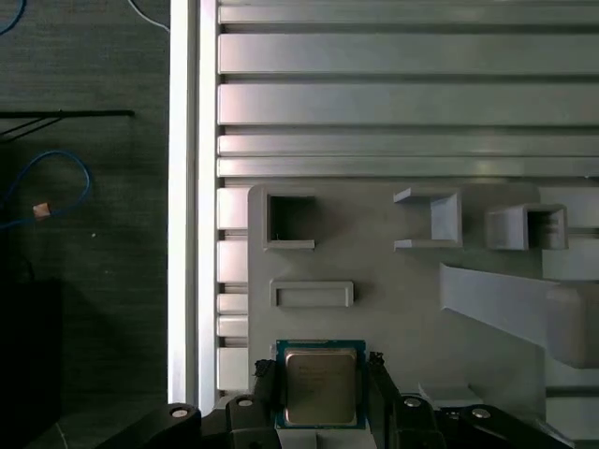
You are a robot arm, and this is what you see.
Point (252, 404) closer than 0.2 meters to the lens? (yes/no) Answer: yes
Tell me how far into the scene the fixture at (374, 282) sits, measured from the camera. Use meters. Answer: I'd say 0.271 meters.
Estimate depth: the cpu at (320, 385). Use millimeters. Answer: The cpu at (320, 385) sits about 149 millimeters away.
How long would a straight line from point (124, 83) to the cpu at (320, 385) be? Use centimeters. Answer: It comes to 125.3 centimeters.
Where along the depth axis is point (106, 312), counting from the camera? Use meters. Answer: 1.112 meters from the camera.
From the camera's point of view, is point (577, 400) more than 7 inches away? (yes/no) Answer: yes
